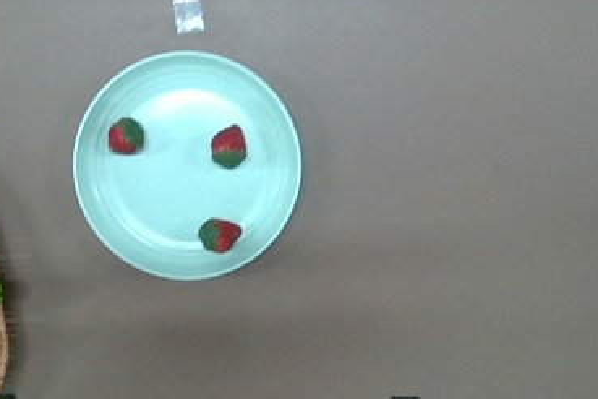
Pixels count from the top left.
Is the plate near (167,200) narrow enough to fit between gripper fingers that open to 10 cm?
no
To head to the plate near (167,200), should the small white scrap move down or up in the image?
down
